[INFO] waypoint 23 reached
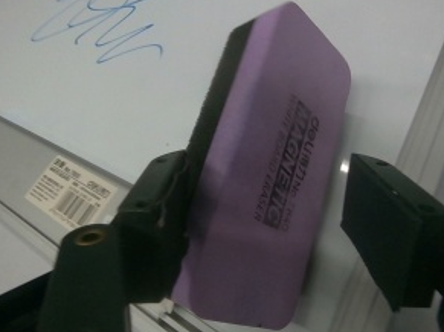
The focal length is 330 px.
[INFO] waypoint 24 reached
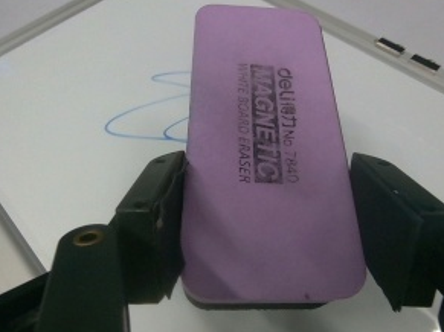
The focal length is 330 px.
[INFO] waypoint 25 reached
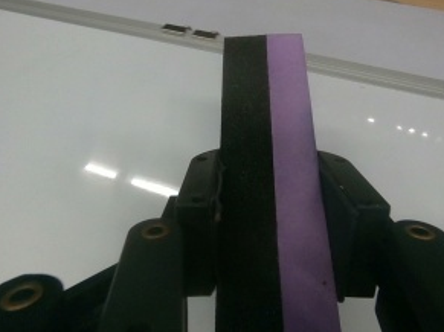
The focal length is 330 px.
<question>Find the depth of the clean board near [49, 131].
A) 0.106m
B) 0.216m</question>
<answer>B</answer>
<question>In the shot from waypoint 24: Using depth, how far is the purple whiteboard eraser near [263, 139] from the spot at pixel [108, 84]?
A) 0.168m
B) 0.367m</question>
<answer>A</answer>
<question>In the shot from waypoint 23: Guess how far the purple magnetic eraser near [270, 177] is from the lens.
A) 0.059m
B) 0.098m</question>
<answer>B</answer>
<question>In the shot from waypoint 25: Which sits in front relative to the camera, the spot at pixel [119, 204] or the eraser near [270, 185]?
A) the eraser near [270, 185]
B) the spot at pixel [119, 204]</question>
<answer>A</answer>
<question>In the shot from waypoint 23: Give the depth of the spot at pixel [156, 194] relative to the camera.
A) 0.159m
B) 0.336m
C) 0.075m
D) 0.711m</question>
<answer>C</answer>
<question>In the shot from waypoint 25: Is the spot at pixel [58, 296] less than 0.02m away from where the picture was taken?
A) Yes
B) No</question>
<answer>B</answer>
